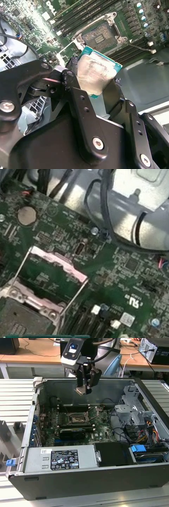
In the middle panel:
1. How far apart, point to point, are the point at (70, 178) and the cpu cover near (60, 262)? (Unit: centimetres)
Approximately 9.9 cm.
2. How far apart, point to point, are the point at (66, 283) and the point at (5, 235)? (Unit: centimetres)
Approximately 8.2 cm.
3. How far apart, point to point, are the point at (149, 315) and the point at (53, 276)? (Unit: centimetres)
Approximately 10.9 cm.
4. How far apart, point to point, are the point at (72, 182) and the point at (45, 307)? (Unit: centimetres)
Approximately 14.3 cm.
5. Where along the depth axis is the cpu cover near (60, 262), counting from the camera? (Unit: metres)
Approximately 0.326 m.
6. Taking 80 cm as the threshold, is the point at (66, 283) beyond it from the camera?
No.
